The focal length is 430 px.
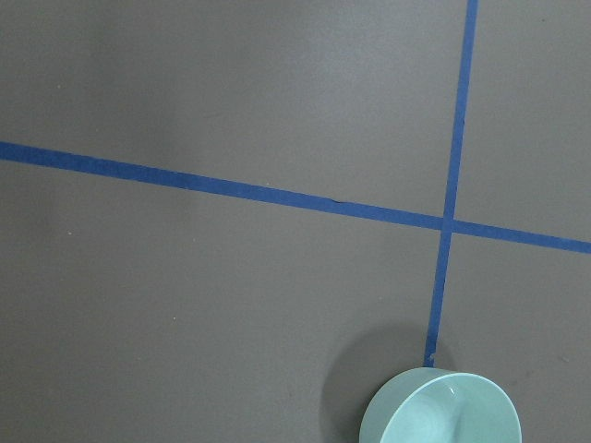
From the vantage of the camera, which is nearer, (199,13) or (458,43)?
(199,13)

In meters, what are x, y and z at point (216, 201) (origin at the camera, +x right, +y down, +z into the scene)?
(-0.052, -0.014, 0.281)

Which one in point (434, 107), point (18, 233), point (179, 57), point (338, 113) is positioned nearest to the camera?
point (18, 233)

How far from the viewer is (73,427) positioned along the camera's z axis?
26.0 centimetres

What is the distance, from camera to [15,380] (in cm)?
24.9

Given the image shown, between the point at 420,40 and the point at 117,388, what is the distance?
0.323 meters

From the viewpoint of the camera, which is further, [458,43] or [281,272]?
[458,43]

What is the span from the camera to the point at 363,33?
310 mm

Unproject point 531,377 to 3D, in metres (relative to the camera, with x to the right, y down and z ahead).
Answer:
(0.203, 0.133, 0.368)

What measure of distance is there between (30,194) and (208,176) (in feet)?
0.337

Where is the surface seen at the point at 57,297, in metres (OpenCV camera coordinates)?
(-0.141, 0.044, 0.255)

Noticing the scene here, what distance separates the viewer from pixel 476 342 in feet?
1.148

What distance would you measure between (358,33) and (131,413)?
0.299m

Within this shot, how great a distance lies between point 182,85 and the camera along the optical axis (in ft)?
0.894

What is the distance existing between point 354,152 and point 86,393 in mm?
236

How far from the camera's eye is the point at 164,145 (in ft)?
0.887

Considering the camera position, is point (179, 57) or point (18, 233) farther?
point (179, 57)

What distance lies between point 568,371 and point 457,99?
0.860 feet

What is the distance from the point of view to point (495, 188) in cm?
35.2

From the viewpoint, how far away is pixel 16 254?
0.247m

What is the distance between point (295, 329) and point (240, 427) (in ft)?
0.246

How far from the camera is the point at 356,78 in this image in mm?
310

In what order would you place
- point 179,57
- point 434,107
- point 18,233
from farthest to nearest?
point 434,107
point 179,57
point 18,233
